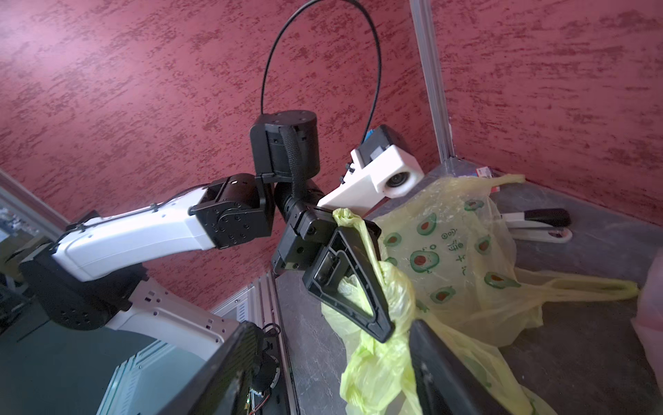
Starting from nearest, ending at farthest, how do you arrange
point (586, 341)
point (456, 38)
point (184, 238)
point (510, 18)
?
point (184, 238) < point (586, 341) < point (510, 18) < point (456, 38)

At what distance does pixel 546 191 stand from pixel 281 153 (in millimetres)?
646

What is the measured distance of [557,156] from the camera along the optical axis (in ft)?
1.688

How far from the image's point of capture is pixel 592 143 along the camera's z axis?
44.4 cm

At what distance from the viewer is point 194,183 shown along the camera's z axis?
608 millimetres

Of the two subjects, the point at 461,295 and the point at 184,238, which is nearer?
the point at 184,238

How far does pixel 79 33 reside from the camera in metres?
0.438

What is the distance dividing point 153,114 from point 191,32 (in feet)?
0.613

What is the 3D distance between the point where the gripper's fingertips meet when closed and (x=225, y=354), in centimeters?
4.0

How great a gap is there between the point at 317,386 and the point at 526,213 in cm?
53.6

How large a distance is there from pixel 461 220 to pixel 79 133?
34.51 inches

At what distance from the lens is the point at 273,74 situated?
1.865ft

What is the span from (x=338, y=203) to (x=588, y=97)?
1.731 feet

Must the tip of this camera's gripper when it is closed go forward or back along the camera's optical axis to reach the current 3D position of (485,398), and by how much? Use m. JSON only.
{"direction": "back", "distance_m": 0.034}

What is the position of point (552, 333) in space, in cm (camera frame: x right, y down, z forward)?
(35.8, 19.3, 37.0)

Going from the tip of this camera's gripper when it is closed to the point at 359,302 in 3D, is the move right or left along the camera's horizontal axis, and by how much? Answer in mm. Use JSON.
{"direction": "right", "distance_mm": 25}

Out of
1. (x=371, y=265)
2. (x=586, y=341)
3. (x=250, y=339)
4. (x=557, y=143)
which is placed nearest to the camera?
(x=250, y=339)

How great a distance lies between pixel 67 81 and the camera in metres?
0.459

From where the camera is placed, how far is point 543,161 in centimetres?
55.0

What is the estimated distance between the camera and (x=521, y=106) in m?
0.527

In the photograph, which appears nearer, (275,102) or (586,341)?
(586,341)

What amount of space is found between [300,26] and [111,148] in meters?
0.506

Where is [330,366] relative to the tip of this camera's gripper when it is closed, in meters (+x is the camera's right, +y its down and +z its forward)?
(0.007, 0.265, 0.389)

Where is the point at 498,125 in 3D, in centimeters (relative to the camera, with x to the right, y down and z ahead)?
(44.6, -18.9, 60.4)

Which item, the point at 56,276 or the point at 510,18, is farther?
the point at 510,18

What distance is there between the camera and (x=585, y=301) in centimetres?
37.9

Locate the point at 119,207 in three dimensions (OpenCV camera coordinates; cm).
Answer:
(-51.5, 1.0, 57.4)
